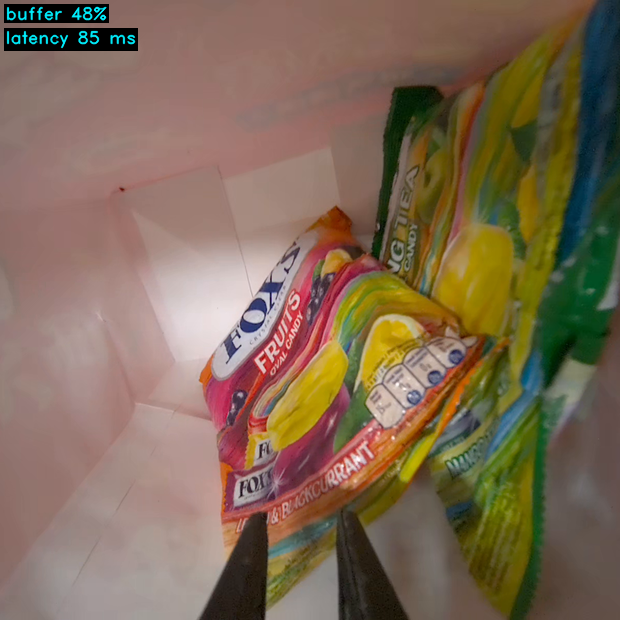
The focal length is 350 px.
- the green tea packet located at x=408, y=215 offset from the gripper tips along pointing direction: 9.6 cm
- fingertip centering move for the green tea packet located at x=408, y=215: right: 4.9 cm and up: 6.2 cm
